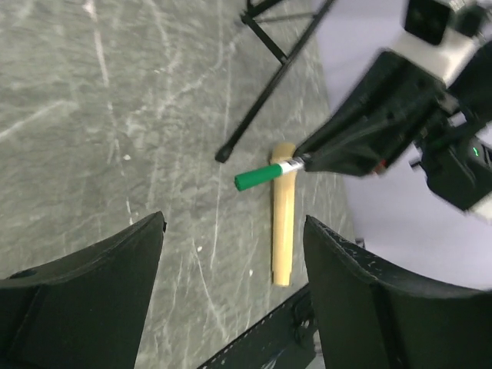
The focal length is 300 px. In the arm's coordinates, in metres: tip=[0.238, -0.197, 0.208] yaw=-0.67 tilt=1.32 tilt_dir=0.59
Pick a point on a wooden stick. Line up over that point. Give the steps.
Wooden stick: pixel (283, 223)
Spot straight below the gripper: (71, 244)
Error right in the image ≈ 0.300 m
Error up in the image ≈ 0.059 m
Image right, in the arm's axes = (cos(yaw), sin(yaw)) = (cos(-0.67), sin(-0.67)) = (0.784, -0.621)
Image up, in the arm's axes = (-sin(yaw), cos(yaw)) = (0.621, 0.784)
Move = error right * image right + error up * image up = 0.300 * (0.784, -0.621) + 0.059 * (0.621, 0.784) = (0.272, -0.140) m
New position = tip + move = (0.238, -0.197) + (0.272, -0.140) = (0.510, -0.337) m
Distance to move = sqrt(0.272^2 + (-0.140)^2) = 0.306 m
Lined up before the move (within 0.02 m)? 0.306 >= 0.02, so no
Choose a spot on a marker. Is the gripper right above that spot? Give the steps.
Marker: pixel (260, 176)
Spot straight below the gripper: (71, 244)
Error right in the image ≈ 0.058 m
Error up in the image ≈ 0.045 m
Image right, in the arm's axes = (cos(yaw), sin(yaw)) = (cos(-0.67), sin(-0.67)) = (0.784, -0.621)
Image up, in the arm's axes = (-sin(yaw), cos(yaw)) = (0.621, 0.784)
Move = error right * image right + error up * image up = 0.058 * (0.784, -0.621) + 0.045 * (0.621, 0.784) = (0.073, -0.001) m
New position = tip + move = (0.238, -0.197) + (0.073, -0.001) = (0.311, -0.198) m
Distance to move = sqrt(0.073^2 + (-0.001)^2) = 0.073 m
Lined up (within 0.02 m)? 0.073 >= 0.02, so no
